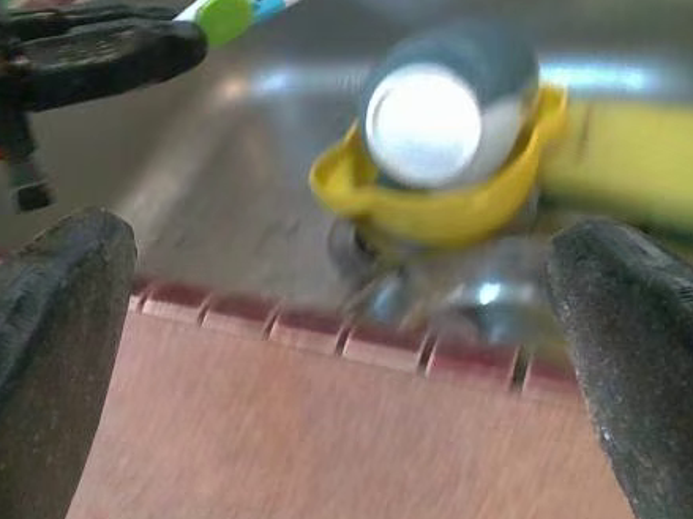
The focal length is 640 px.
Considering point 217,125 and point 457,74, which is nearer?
point 457,74

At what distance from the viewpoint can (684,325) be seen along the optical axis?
7.3 centimetres

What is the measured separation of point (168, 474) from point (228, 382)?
0.076 ft

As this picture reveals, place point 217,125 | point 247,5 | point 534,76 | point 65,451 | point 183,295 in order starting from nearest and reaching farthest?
point 65,451
point 183,295
point 247,5
point 534,76
point 217,125

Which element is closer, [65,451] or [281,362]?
[65,451]

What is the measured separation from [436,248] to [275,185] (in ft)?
0.457

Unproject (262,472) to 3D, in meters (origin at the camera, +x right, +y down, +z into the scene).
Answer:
(-0.017, 0.043, 0.132)

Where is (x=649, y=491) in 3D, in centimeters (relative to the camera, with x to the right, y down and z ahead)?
(3.5, 2.7, 8.1)

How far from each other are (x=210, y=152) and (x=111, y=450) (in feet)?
1.118

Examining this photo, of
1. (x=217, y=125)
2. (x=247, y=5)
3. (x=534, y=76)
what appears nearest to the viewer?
(x=247, y=5)

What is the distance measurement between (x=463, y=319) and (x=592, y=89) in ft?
0.588

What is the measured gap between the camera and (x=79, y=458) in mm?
77

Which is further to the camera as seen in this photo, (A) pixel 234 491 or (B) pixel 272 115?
(B) pixel 272 115

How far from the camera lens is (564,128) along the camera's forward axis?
0.346 m

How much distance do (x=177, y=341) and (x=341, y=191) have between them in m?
0.202

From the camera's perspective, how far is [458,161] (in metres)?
0.286

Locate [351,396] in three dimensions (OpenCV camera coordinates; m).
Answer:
(0.001, 0.029, 0.139)

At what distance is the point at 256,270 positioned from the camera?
1.251 ft

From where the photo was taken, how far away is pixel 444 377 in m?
0.138

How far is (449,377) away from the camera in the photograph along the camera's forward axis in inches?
5.42

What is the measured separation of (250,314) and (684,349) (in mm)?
107

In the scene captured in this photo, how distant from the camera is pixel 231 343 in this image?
0.507 feet

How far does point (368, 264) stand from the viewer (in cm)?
35.7
